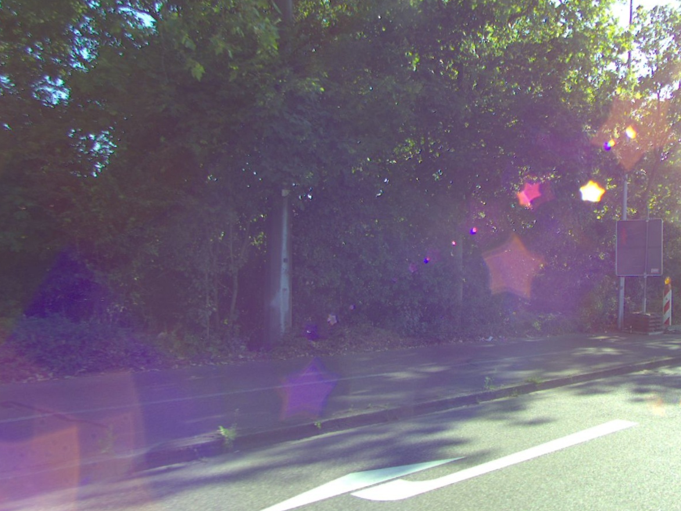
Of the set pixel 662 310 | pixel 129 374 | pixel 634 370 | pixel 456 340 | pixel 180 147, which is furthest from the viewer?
pixel 662 310

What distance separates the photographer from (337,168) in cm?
939

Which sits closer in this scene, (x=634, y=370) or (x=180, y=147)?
(x=180, y=147)

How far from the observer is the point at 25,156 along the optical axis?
9323 mm

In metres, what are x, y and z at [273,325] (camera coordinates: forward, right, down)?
(10.51, -1.20, 1.23)

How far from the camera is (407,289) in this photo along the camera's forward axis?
12322 millimetres

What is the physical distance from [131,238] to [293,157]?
342 centimetres

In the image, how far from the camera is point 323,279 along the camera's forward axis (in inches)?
431

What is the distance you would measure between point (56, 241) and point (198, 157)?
2.73 meters

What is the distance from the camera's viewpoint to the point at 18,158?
8605 millimetres

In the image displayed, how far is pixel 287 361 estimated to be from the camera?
9260 mm

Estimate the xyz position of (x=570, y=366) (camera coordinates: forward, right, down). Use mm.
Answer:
(9568, 3923, 1823)

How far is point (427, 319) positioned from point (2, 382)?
28.5 ft

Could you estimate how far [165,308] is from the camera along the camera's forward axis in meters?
11.8

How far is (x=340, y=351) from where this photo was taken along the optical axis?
10.6 metres

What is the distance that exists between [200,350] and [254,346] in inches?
83.4

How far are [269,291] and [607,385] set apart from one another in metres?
5.87

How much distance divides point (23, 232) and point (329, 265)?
500cm

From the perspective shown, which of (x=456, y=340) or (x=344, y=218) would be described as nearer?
(x=344, y=218)

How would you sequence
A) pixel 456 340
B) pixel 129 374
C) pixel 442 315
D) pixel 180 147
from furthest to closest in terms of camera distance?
pixel 442 315 > pixel 456 340 > pixel 180 147 > pixel 129 374

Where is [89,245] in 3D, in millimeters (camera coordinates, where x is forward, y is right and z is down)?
(8634, -3643, -132)

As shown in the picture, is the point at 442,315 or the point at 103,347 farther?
the point at 442,315

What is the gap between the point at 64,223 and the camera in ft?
27.4
